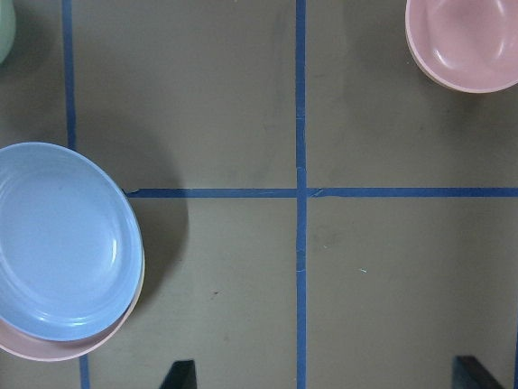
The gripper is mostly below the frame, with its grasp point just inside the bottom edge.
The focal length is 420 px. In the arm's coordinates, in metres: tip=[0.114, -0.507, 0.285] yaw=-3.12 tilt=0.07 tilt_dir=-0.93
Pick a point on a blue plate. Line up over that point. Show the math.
Blue plate: pixel (70, 243)
Where the gripper would land: (314, 261)
Error right in the picture ~ -0.259 m
Error up in the picture ~ 0.024 m
Picture right, in the arm's axes = (cos(yaw), sin(yaw)) = (cos(-3.12), sin(-3.12)) = (-1.000, -0.022)
Picture up, in the arm's axes = (-sin(yaw), cos(yaw)) = (0.022, -1.000)
Move = error right * picture right + error up * picture up = -0.259 * (-1.000, -0.022) + 0.024 * (0.022, -1.000) = (0.260, -0.018) m
New position = tip + move = (0.114, -0.507) + (0.260, -0.018) = (0.374, -0.525) m
Distance to move = sqrt(0.260**2 + (-0.018)**2) = 0.261 m
Lined up already (within 0.02 m)? 0.261 >= 0.02, so no
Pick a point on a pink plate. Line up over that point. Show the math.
Pink plate: pixel (472, 45)
Where the gripper would land: (314, 261)
Error right in the picture ~ 0.161 m
Error up in the picture ~ 0.219 m
Picture right, in the arm's axes = (cos(yaw), sin(yaw)) = (cos(-3.12), sin(-3.12)) = (-1.000, -0.022)
Picture up, in the arm's axes = (-sin(yaw), cos(yaw)) = (0.022, -1.000)
Move = error right * picture right + error up * picture up = 0.161 * (-1.000, -0.022) + 0.219 * (0.022, -1.000) = (-0.156, -0.223) m
New position = tip + move = (0.114, -0.507) + (-0.156, -0.223) = (-0.042, -0.730) m
Distance to move = sqrt((-0.156)**2 + (-0.223)**2) = 0.272 m
Lined up already (within 0.02 m)? 0.272 >= 0.02, so no
